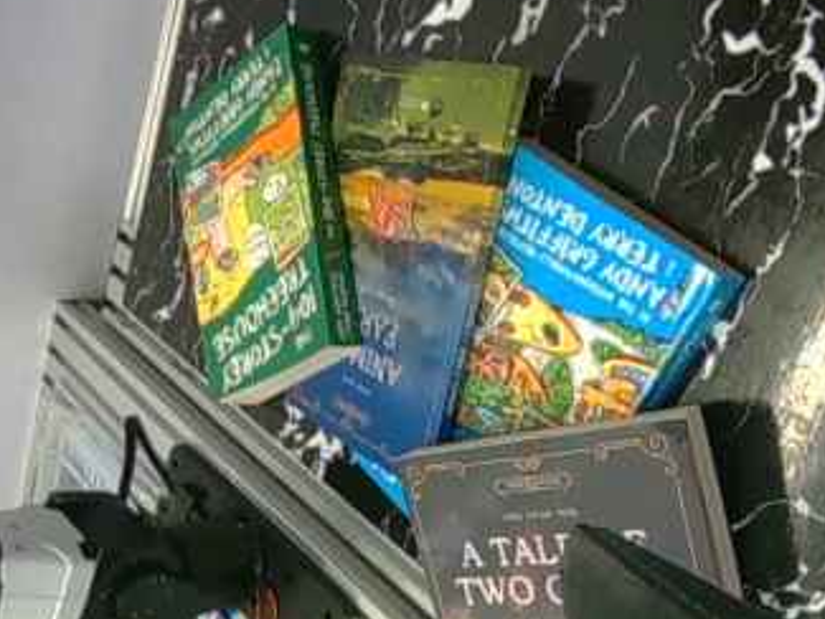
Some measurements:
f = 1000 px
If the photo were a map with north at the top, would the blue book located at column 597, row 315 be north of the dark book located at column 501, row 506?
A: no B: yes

B

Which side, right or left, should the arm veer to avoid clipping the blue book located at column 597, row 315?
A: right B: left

B

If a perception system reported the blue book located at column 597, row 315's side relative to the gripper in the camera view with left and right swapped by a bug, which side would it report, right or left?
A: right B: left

B

